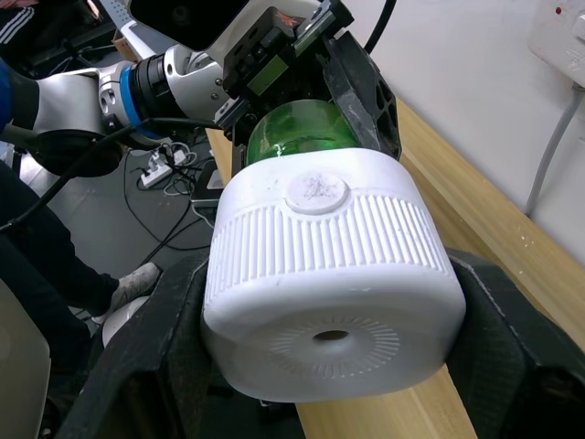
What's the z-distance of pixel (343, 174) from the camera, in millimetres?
75 millimetres
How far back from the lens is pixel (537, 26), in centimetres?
25.2 centimetres
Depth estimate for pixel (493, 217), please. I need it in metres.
0.380 metres
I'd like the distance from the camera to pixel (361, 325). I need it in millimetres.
70 millimetres
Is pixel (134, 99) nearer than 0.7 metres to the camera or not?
Yes
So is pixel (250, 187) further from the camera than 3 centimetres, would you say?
Yes
